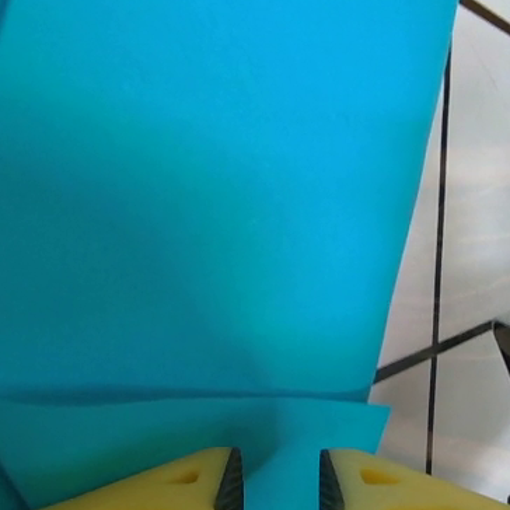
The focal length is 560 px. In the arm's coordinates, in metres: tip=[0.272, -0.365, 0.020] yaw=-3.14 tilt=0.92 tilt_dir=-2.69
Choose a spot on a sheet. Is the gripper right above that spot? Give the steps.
Sheet: at (191, 184)
Where the gripper would land: (248, 460)
Error right in the image ≈ -0.011 m
Error up in the image ≈ 0.049 m
Image right, in the arm's axes = (cos(yaw), sin(yaw)) = (cos(-3.14), sin(-3.14)) = (-1.000, -0.002)
Image up, in the arm's axes = (-sin(yaw), cos(yaw)) = (0.002, -1.000)
Move = error right × image right + error up × image up = -0.011 × (-1.000, -0.002) + 0.049 × (0.002, -1.000) = (0.011, -0.049) m
Target = tip + move = (0.272, -0.365) + (0.011, -0.049) = (0.283, -0.414) m
Distance to move = √(0.011² + (-0.049)²) = 0.050 m
Lined up (within 0.02 m)? 0.050 ≥ 0.02, so no
